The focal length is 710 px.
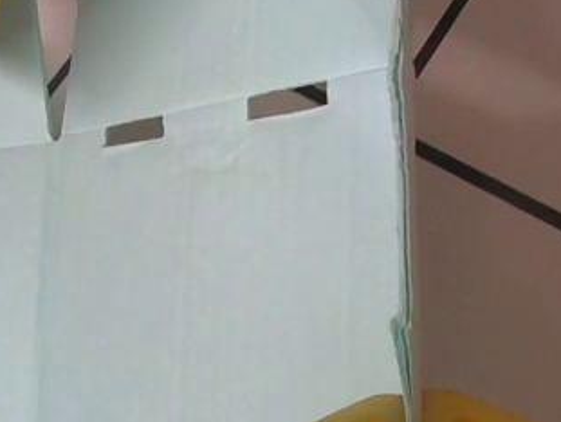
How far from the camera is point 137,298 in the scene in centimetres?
14.5

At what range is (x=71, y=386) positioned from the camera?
151mm

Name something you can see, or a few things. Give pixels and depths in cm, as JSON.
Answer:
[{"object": "card panel", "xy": [183, 271], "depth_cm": 14.2}]

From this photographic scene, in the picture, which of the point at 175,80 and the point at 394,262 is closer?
the point at 394,262

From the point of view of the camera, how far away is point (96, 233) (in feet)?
0.499

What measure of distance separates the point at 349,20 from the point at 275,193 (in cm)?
3.6

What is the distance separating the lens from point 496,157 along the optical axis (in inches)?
6.81

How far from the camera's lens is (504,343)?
0.160 metres

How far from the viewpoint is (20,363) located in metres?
0.157

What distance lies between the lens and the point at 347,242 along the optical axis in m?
0.129

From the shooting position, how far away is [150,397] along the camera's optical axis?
5.58 inches

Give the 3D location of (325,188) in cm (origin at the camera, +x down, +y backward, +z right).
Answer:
(-0.4, -13.2, 0.9)

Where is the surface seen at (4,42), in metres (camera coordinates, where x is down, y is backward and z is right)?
(-0.038, -0.168, -0.061)

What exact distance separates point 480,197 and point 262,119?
0.208 feet

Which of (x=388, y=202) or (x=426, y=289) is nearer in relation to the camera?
(x=388, y=202)

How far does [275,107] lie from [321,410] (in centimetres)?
5.7

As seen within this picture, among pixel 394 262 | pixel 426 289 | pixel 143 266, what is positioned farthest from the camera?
pixel 426 289

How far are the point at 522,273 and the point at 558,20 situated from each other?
0.069 meters
